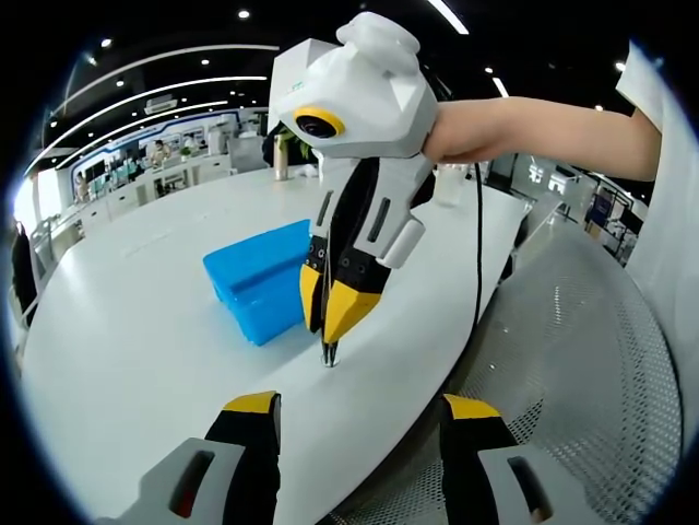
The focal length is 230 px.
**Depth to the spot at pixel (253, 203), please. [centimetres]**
roughly 54 centimetres

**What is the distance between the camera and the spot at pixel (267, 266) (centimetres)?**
roughly 29 centimetres

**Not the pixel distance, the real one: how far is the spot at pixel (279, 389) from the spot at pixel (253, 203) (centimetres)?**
roughly 53 centimetres

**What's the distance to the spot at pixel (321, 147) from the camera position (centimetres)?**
roughly 12 centimetres

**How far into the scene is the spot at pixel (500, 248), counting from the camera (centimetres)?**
roughly 46 centimetres

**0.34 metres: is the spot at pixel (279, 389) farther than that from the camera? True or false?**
false

